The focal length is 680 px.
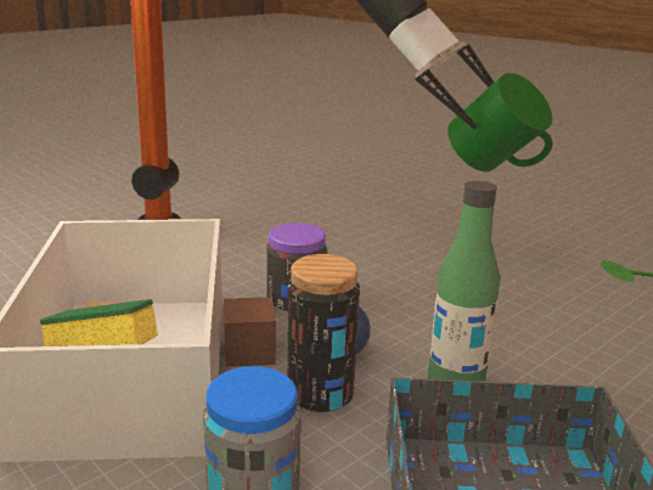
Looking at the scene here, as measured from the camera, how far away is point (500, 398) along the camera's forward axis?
0.644 m

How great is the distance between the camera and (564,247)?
1.113 m

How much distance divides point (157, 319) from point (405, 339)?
1.022ft

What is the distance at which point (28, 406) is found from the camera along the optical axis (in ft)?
1.934

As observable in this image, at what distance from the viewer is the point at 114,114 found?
1877 millimetres

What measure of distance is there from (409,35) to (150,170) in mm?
429

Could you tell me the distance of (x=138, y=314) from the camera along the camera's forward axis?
2.110 feet

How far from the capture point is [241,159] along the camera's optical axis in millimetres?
1508

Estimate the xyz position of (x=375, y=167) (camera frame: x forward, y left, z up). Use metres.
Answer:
(1.483, -0.104, 0.169)

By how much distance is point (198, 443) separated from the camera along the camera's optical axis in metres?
0.626

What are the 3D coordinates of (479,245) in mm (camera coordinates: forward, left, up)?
(664, -146, 0)

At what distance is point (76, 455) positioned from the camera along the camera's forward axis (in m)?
0.616

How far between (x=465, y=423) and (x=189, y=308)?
0.393m

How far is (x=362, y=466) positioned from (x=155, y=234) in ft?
1.303
